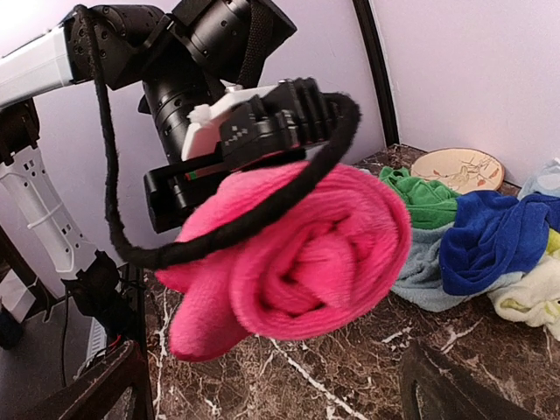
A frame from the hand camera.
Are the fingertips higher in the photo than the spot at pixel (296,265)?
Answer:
no
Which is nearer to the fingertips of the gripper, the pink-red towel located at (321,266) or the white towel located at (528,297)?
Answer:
the pink-red towel
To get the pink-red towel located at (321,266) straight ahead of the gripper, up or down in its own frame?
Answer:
up
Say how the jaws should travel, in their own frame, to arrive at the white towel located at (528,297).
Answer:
right: 29.4 cm / down: 10.9 cm / forward: 12.0 cm
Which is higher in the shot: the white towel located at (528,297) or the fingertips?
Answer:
the white towel located at (528,297)
